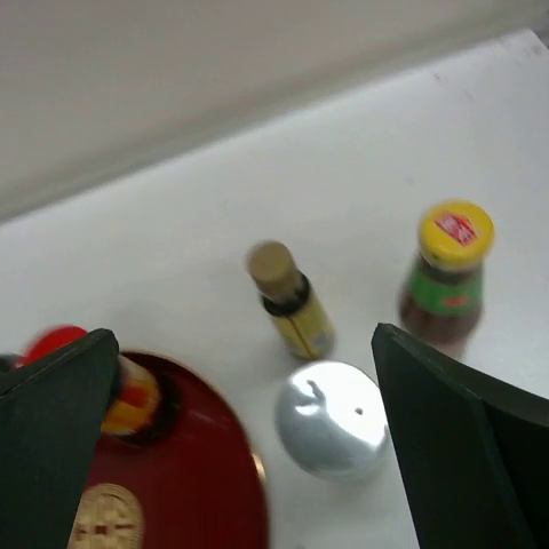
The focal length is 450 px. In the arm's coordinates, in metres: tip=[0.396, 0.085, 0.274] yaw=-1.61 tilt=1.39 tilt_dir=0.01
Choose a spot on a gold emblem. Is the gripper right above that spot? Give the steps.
Gold emblem: at (110, 519)
Going straight down, the gripper lands at: (306, 405)
Error right in the picture ≈ -0.203 m
Error up in the picture ≈ -0.047 m
Picture right, in the arm's axes = (cos(yaw), sin(yaw)) = (cos(-1.61), sin(-1.61)) = (-0.039, -0.999)
Picture up, in the arm's axes = (-sin(yaw), cos(yaw)) = (0.999, -0.039)
Move = error right · picture right + error up · picture up = -0.203 · (-0.039, -0.999) + (-0.047) · (0.999, -0.039) = (-0.039, 0.205) m
New position = tip + move = (0.396, 0.085) + (-0.039, 0.205) = (0.357, 0.290) m
Length of the move = √((-0.039)² + 0.205²) = 0.209 m
Lined up (within 0.02 m)? 0.209 ≥ 0.02, so no
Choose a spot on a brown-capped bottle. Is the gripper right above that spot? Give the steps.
Brown-capped bottle: at (291, 302)
Going straight down, the gripper lands at: (306, 405)
Error right in the picture ≈ -0.013 m
Error up in the picture ≈ 0.079 m
Picture right, in the arm's axes = (cos(yaw), sin(yaw)) = (cos(-1.61), sin(-1.61)) = (-0.039, -0.999)
Picture up, in the arm's axes = (-sin(yaw), cos(yaw)) = (0.999, -0.039)
Move = error right · picture right + error up · picture up = -0.013 · (-0.039, -0.999) + 0.079 · (0.999, -0.039) = (0.079, 0.010) m
New position = tip + move = (0.396, 0.085) + (0.079, 0.010) = (0.475, 0.095) m
Length of the move = √(0.079² + 0.010²) = 0.080 m
Lined up (within 0.02 m)? 0.080 ≥ 0.02, so no
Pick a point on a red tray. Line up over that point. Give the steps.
Red tray: at (183, 491)
Going straight down, the gripper lands at: (306, 405)
Error right in the picture ≈ -0.137 m
Error up in the picture ≈ -0.026 m
Picture right, in the arm's axes = (cos(yaw), sin(yaw)) = (cos(-1.61), sin(-1.61)) = (-0.039, -0.999)
Picture up, in the arm's axes = (-sin(yaw), cos(yaw)) = (0.999, -0.039)
Move = error right · picture right + error up · picture up = -0.137 · (-0.039, -0.999) + (-0.026) · (0.999, -0.039) = (-0.021, 0.138) m
New position = tip + move = (0.396, 0.085) + (-0.021, 0.138) = (0.375, 0.223) m
Length of the move = √((-0.021)² + 0.138²) = 0.140 m
Lined up before the move (within 0.02 m)? 0.140 ≥ 0.02, so no
